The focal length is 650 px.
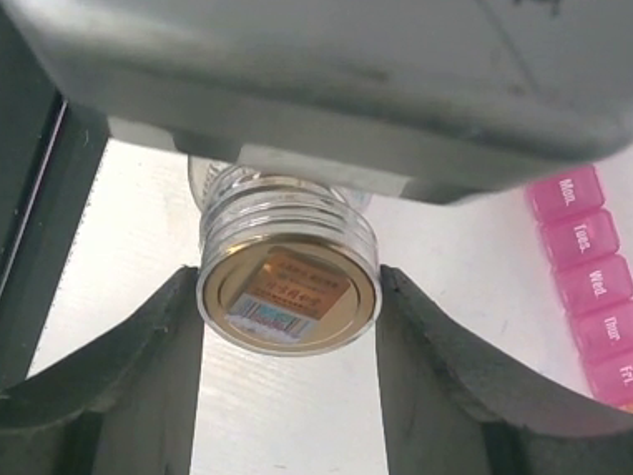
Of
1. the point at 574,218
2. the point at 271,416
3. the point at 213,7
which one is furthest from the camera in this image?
the point at 271,416

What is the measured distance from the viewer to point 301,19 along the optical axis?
37 mm

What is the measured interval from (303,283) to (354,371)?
0.274 metres

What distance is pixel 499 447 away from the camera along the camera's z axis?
6.2 centimetres

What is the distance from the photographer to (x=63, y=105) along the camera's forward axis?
1.262 feet

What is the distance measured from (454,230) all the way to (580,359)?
0.364 ft

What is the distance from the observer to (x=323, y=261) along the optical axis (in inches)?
5.43

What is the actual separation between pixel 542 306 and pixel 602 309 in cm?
3.5

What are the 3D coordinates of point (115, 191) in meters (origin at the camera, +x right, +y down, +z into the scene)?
(-0.122, -0.028, 0.389)

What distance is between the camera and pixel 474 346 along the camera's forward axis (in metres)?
0.099

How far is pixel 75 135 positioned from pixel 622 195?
0.335 metres

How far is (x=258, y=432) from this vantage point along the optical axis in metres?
0.406

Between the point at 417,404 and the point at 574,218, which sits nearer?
the point at 417,404

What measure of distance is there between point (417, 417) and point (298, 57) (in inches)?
2.98

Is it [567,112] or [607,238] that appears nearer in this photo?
[567,112]

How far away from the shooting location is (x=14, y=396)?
0.258 ft

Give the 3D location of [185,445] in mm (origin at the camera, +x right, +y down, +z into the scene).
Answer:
(-25, 39, 123)

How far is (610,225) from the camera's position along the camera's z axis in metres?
0.379

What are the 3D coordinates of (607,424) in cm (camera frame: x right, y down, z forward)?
(2.9, 1.9, 6.6)

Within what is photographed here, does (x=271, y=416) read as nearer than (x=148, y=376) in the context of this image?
No

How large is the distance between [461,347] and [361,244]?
1.83 inches

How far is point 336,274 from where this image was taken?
0.461 feet

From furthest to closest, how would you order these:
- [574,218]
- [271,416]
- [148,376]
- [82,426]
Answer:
[271,416]
[574,218]
[148,376]
[82,426]
